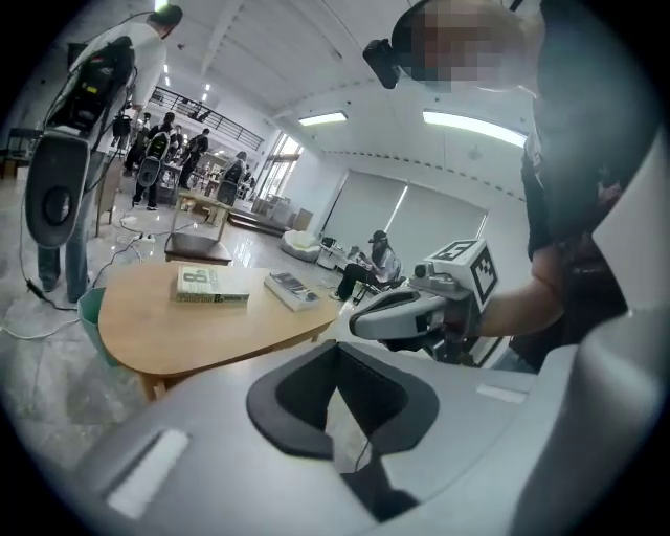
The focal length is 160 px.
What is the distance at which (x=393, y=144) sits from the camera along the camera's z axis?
2.610 metres

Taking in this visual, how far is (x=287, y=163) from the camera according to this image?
18.548 ft

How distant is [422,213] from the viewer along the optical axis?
300.7 cm

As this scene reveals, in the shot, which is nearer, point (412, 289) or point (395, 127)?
point (412, 289)

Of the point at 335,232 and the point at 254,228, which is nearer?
the point at 254,228

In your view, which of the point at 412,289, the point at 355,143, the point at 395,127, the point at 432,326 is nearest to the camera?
the point at 432,326

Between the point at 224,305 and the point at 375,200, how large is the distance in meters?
3.860

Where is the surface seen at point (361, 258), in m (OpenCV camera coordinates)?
(0.396, -0.104, 2.226)

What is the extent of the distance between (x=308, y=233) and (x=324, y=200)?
1380mm

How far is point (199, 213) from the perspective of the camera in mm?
2711

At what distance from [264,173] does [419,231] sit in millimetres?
7212

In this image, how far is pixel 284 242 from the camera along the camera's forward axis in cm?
319.4

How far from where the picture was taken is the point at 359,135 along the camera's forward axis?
2.782 metres

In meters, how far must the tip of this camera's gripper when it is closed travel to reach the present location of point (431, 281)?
0.139

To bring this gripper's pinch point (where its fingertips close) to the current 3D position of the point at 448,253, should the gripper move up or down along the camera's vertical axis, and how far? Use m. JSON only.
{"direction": "up", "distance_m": 0.069}

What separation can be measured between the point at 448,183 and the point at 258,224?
4.440m

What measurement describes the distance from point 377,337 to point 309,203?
4972mm

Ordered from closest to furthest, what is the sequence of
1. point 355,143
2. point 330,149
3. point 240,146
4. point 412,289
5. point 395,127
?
point 412,289
point 395,127
point 355,143
point 330,149
point 240,146

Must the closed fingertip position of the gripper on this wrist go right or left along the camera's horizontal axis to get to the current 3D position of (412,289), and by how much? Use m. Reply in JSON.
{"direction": "right", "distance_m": 0.103}

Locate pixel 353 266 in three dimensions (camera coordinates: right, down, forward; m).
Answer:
(0.275, 0.015, 2.225)

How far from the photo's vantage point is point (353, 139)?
3057 millimetres

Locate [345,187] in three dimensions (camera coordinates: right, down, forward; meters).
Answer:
(0.337, -2.161, 4.139)

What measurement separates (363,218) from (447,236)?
1.953m

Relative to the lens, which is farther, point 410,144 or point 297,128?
point 297,128

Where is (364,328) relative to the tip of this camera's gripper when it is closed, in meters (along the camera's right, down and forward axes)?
(0.023, 0.010, 0.042)

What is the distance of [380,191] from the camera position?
357.1cm

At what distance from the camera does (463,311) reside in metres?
0.141
